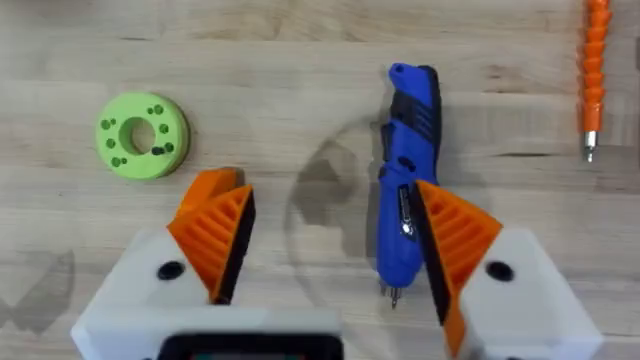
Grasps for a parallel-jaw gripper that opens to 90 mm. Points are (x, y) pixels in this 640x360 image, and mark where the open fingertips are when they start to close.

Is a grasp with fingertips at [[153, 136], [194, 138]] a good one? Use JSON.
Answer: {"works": true}

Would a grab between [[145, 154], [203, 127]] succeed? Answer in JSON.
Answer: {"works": false, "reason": "finger_hits_object"}

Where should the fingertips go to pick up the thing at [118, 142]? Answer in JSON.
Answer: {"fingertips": [[148, 134], [150, 84]]}

